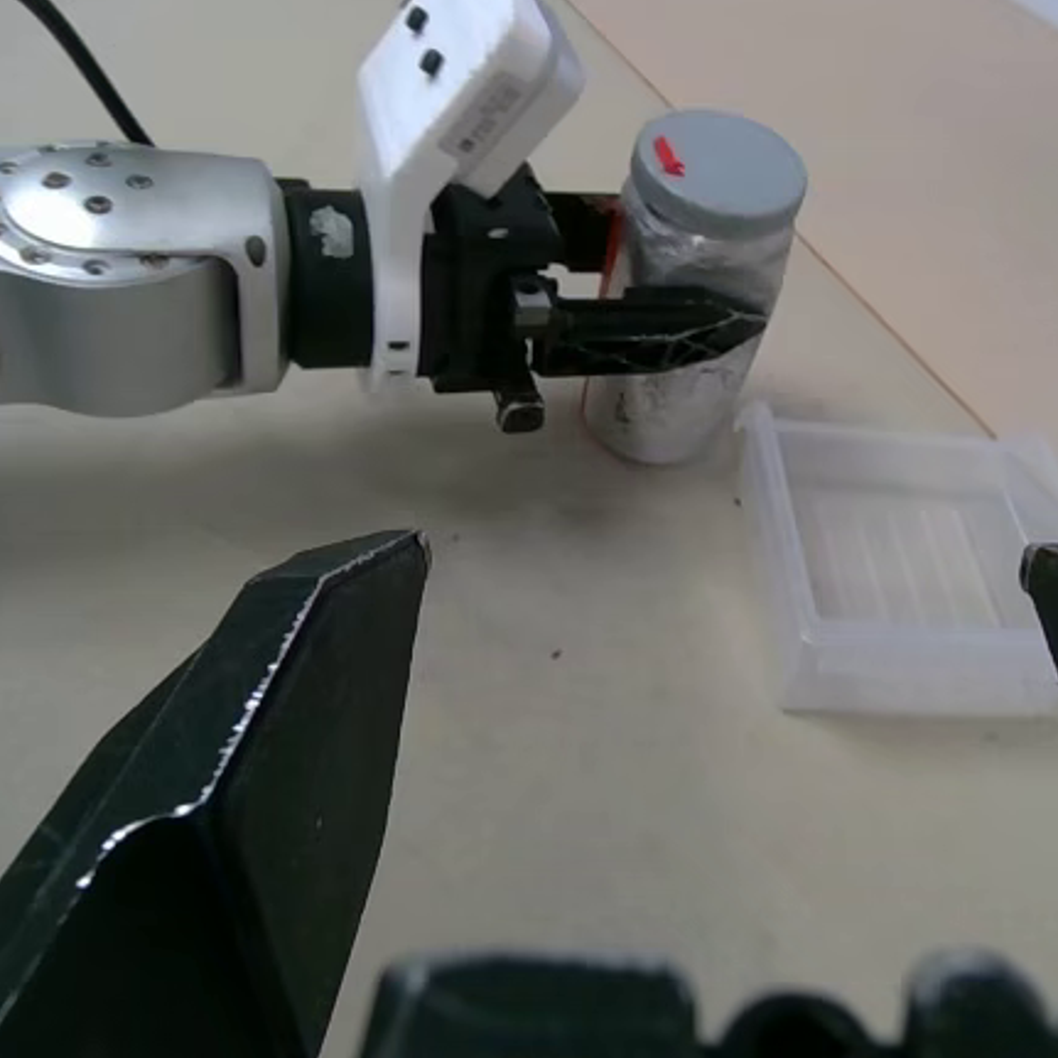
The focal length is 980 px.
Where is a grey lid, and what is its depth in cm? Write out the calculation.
Location: (710, 170)
Opposite edges: (637, 147), (800, 201)
Size in the image = √((800 - 637)² + (201 - 147)²) = 172 px
Physical size ≈ 4.8 cm
Depth = focal length · physical size / size in the image = 980 · 4.8 / 172 = 27.3 cm
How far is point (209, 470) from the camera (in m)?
0.290
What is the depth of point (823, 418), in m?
0.369
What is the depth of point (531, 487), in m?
0.317
